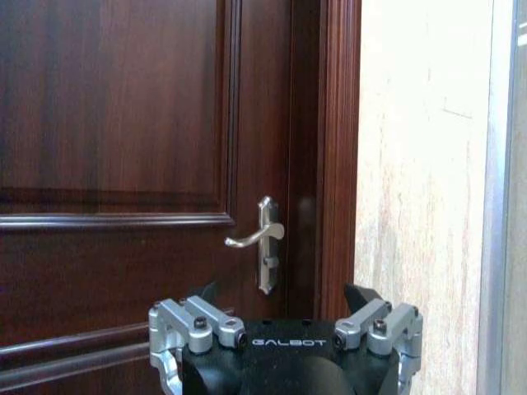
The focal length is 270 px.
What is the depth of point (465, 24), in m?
0.672
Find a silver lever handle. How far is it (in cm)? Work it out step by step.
Position in the image: (273, 230)
Opposite edges: (224, 242), (283, 229)
Size in pixels = √((283 - 224)² + (242 - 229)²) = 60 px
Physical size ≈ 11.4 cm
Distance = focal length × physical size / size in pixels = 270 × 11.4 / 60 = 51.3 cm
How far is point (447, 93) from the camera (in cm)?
64.4
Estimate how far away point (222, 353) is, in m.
0.121
